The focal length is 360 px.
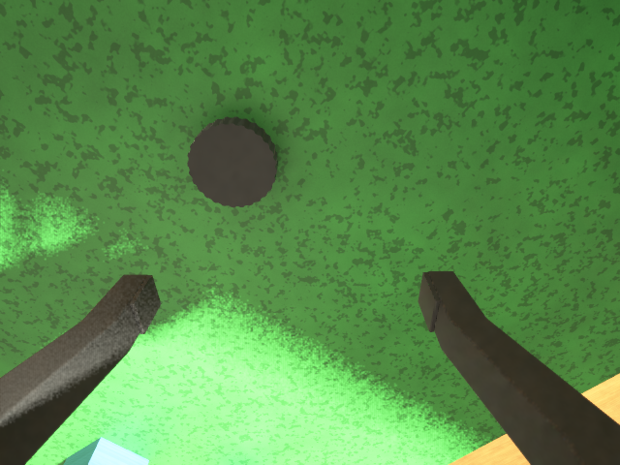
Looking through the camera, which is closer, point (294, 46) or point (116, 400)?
point (294, 46)

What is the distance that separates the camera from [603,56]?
7.64 inches

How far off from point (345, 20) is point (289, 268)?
16.1 cm

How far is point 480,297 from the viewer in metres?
0.282

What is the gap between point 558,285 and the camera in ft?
0.910

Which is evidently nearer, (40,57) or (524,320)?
(40,57)

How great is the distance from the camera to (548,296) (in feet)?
0.930

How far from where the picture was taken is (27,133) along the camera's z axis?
207 mm

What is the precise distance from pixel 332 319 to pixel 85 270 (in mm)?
189

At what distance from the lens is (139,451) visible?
1.260 feet

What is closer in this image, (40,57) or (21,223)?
(40,57)

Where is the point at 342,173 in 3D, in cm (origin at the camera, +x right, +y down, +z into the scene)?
(2.1, -3.7, 22.5)

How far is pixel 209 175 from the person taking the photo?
20.7cm

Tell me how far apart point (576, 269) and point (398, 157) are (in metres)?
0.173

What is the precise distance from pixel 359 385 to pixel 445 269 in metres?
0.145

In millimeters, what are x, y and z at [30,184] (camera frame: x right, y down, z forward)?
(-176, -30, 224)

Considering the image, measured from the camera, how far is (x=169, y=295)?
27.3 cm
